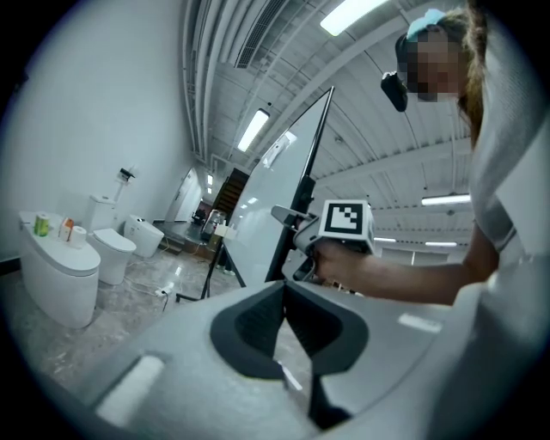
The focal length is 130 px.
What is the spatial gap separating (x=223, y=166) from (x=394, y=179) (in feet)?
14.819

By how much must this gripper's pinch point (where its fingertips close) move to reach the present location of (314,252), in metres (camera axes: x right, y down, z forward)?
(0.051, 0.002, 0.096)

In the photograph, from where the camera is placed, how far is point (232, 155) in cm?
322.3

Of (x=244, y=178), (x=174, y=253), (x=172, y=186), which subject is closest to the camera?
(x=174, y=253)

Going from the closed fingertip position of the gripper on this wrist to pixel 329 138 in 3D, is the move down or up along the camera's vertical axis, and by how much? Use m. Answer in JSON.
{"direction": "up", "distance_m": 1.330}

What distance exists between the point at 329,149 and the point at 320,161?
0.372 metres

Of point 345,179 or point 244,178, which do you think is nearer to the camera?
point 345,179

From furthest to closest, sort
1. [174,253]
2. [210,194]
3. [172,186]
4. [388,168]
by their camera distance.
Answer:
[210,194]
[172,186]
[174,253]
[388,168]

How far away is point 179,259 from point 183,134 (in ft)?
8.232

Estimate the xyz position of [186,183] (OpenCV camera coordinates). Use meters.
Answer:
(-2.972, -1.149, 3.619)

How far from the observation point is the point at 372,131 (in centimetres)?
134.3

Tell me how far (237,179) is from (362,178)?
11.423 ft

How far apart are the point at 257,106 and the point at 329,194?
109.69 inches

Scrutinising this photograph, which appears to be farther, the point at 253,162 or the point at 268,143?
the point at 253,162

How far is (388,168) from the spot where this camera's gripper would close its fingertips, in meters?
2.489

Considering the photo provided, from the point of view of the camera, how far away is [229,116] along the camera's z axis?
6.328 ft

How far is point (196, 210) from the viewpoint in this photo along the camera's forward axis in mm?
4509

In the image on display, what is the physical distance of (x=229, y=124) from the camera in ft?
6.968

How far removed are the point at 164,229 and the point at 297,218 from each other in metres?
3.821

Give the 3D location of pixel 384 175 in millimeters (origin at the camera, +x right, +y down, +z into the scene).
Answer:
(1999, -815, 1981)

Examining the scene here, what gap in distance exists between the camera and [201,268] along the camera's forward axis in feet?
7.287

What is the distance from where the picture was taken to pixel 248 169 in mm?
3410

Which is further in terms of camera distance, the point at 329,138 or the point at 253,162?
the point at 253,162

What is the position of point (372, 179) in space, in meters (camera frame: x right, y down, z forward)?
(1.891, -0.801, 2.221)

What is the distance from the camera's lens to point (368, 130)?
53.75 inches

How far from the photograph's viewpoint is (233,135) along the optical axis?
2.426 meters

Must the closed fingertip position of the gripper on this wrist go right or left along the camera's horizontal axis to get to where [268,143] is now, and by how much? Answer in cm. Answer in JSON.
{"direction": "left", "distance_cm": 21.1}
